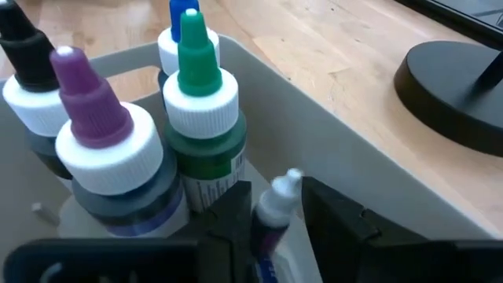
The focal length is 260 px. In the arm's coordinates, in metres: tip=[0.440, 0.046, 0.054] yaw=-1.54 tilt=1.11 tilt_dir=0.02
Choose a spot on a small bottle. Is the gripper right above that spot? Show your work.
Small bottle: at (277, 206)
Going straight down, the gripper lands at: (277, 186)
Gap right in the picture: about 0.000 m
Gap up in the picture: about -0.009 m
Picture right, in the arm's axes = (cos(yaw), sin(yaw)) = (cos(-1.54), sin(-1.54)) = (0.031, -1.000)
Picture up, in the arm's axes = (-sin(yaw), cos(yaw)) = (1.000, 0.031)
Move = gap right * picture right + gap up * picture up = 0.000 * (0.031, -1.000) + (-0.009) * (1.000, 0.031) = (-0.009, 0.000) m
Goal = tip + move = (0.440, 0.046) + (-0.009, 0.000) = (0.431, 0.046) m
Length of the move = sqrt((-0.009)^2 + 0.000^2) = 0.009 m
Lined up (within 0.02 m)? 0.009 < 0.02, so yes
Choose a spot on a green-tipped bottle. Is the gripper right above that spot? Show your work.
Green-tipped bottle: at (200, 118)
Going straight down, the gripper lands at: (277, 186)
Gap right in the picture: about -0.029 m
Gap up in the picture: about 0.004 m
Picture right, in the arm's axes = (cos(yaw), sin(yaw)) = (cos(-1.54), sin(-1.54)) = (0.031, -1.000)
Picture up, in the arm's axes = (-sin(yaw), cos(yaw)) = (1.000, 0.031)
Move = gap right * picture right + gap up * picture up = -0.029 * (0.031, -1.000) + 0.004 * (1.000, 0.031) = (0.003, 0.029) m
Goal = tip + move = (0.440, 0.046) + (0.003, 0.029) = (0.443, 0.075) m
Length of the move = sqrt(0.003^2 + 0.029^2) = 0.029 m
Lined up (within 0.02 m)? 0.029 >= 0.02, so no
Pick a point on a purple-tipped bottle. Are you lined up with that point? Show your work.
Purple-tipped bottle: at (102, 149)
Going straight down, the gripper lands at: (277, 186)
Gap right in the picture: about -0.055 m
Gap up in the picture: about -0.011 m (measured in the arm's xy plane; from this camera angle, the point appears above the landing spot)
Picture right, in the arm's axes = (cos(yaw), sin(yaw)) = (cos(-1.54), sin(-1.54)) = (0.031, -1.000)
Picture up, in the arm's axes = (-sin(yaw), cos(yaw)) = (1.000, 0.031)
Move = gap right * picture right + gap up * picture up = -0.055 * (0.031, -1.000) + (-0.011) * (1.000, 0.031) = (-0.013, 0.055) m
Goal = tip + move = (0.440, 0.046) + (-0.013, 0.055) = (0.427, 0.101) m
Length of the move = sqrt((-0.013)^2 + 0.055^2) = 0.057 m
Lined up (within 0.02 m)? 0.057 >= 0.02, so no
